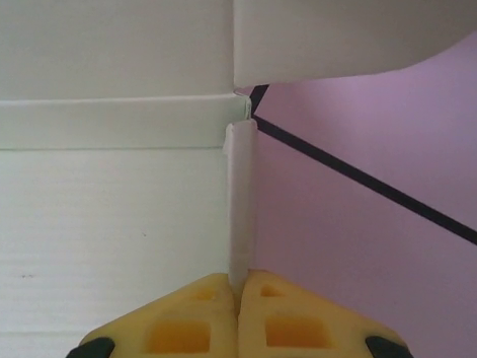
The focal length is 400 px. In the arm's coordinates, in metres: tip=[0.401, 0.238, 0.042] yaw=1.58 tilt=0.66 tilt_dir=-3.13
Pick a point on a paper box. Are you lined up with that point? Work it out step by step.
Paper box: at (82, 37)
Spot straight below the gripper: (236, 280)
Gap right in the picture ≈ -0.049 m
Gap up in the picture ≈ 0.078 m
Picture right, in the arm's axes = (cos(yaw), sin(yaw)) = (cos(1.58), sin(1.58)) = (-0.009, 1.000)
Picture up, in the arm's axes = (-sin(yaw), cos(yaw)) = (-1.000, -0.009)
Move = gap right × picture right + gap up × picture up = -0.049 × (-0.009, 1.000) + 0.078 × (-1.000, -0.009) = (-0.078, -0.050) m
New position = tip + move = (0.401, 0.238) + (-0.078, -0.050) = (0.323, 0.188) m
Distance to move = √((-0.078)² + (-0.050)²) = 0.093 m
Lined up (within 0.02 m)? 0.093 ≥ 0.02, so no
